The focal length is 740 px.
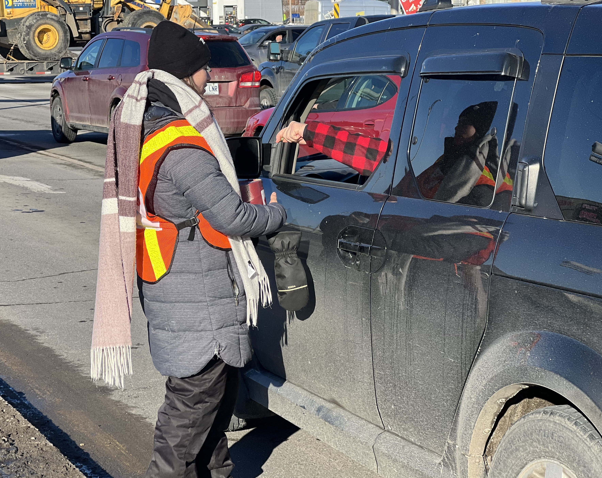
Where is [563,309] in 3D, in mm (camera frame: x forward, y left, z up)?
(2016, -715, -191)

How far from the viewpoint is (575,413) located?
2.01m

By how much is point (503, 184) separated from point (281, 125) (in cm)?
140

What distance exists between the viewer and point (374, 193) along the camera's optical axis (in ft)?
8.98

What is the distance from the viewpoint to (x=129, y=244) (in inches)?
104

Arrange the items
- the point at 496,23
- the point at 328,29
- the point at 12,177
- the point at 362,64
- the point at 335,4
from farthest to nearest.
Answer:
the point at 335,4 → the point at 328,29 → the point at 12,177 → the point at 362,64 → the point at 496,23

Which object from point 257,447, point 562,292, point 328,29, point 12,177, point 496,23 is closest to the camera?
point 562,292

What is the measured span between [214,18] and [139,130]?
2873 inches

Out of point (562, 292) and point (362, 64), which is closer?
point (562, 292)

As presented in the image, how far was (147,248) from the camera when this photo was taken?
273 cm

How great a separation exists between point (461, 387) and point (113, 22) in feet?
85.4

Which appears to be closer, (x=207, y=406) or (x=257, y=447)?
(x=207, y=406)

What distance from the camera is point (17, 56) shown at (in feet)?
91.1

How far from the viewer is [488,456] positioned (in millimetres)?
2332

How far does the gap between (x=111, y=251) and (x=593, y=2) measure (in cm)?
179

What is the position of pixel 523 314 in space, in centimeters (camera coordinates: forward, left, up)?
(212, -64, -22)

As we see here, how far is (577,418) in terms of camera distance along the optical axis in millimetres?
1984

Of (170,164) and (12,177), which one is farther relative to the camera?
(12,177)

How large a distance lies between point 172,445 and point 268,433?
42.1 inches

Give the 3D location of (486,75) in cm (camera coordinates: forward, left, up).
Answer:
(240, -60, 53)

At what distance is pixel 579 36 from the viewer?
2.15 meters

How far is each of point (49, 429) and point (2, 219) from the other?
5.25 metres

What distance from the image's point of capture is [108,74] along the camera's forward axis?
12.9 m
